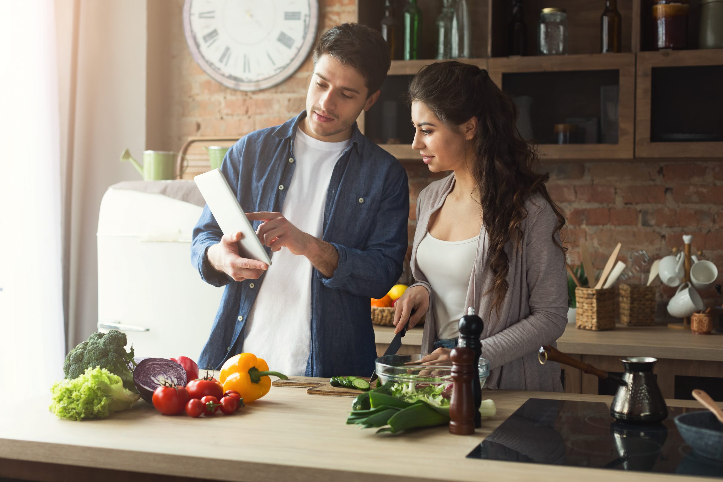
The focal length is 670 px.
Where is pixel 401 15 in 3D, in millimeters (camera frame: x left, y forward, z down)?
(-192, 3219, -1087)

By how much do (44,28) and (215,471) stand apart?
2.64 m

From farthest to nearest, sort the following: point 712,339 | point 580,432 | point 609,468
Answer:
point 712,339 > point 580,432 > point 609,468

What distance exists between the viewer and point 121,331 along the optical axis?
2834 mm

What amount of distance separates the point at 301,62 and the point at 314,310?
73.7 inches

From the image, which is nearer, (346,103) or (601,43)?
(346,103)

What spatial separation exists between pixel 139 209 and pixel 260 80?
1010mm

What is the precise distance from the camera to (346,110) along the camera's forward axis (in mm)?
1858

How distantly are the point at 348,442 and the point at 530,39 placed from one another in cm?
249

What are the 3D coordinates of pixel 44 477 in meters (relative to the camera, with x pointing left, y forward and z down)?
(0.57, 1.21, 0.43)

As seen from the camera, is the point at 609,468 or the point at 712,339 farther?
the point at 712,339

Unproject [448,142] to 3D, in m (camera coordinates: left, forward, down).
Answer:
(-0.23, 1.80, -0.27)

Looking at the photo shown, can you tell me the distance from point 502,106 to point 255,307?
34.5 inches

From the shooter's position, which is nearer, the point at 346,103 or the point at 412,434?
the point at 412,434

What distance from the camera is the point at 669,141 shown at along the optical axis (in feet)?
8.84

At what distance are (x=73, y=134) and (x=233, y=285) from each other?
1.97m

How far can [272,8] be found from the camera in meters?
3.37

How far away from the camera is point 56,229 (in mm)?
3094

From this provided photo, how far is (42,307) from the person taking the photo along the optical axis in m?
3.01

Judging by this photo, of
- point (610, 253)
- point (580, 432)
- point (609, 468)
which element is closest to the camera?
point (609, 468)

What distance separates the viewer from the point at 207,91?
3527mm

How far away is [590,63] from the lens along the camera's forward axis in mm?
2752

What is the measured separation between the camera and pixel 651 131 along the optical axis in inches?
107
